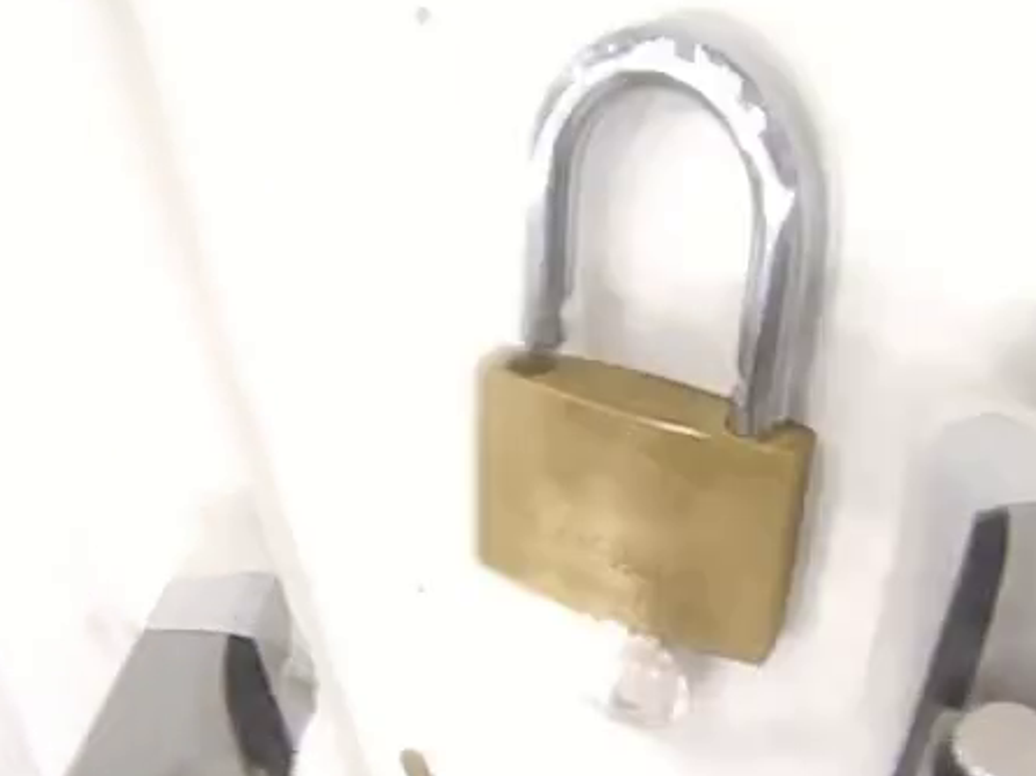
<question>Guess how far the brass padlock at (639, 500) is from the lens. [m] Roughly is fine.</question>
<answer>Around 0.14 metres.</answer>
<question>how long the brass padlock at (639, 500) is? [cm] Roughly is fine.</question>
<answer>My estimate is 7 centimetres.</answer>
